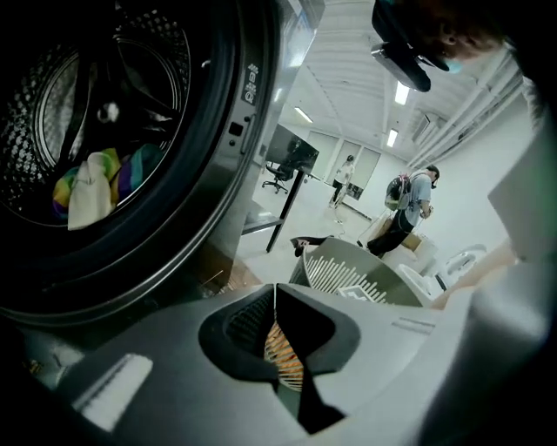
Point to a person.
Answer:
(418, 208)

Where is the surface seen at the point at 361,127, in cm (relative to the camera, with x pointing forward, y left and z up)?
(322.7, -278.4, 302.0)

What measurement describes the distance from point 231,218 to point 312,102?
4.87 meters

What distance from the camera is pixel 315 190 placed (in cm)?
297.8

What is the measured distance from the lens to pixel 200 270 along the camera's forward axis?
238 millimetres

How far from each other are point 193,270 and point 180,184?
16.6cm

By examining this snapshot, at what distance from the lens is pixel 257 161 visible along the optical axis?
21.5 centimetres

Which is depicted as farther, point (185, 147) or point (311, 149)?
point (311, 149)

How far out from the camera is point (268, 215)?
91.2 centimetres

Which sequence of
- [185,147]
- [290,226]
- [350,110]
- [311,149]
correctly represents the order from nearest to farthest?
[185,147], [311,149], [290,226], [350,110]

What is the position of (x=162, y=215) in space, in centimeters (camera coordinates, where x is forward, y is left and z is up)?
(13.5, 14.1, 0.7)

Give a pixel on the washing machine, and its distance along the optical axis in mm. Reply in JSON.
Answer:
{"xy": [239, 140], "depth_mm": 163}

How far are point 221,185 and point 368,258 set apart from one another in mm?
417

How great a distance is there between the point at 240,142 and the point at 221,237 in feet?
0.57

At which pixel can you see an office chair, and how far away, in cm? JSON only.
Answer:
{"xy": [278, 173], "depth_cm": 283.0}

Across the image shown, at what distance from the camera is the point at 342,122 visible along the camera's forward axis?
3.52 m

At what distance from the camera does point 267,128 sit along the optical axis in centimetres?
18.6

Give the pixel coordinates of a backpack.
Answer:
(399, 189)

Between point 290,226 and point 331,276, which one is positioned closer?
point 331,276

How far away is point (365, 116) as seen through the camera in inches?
102.21

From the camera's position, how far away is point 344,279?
1.212 ft
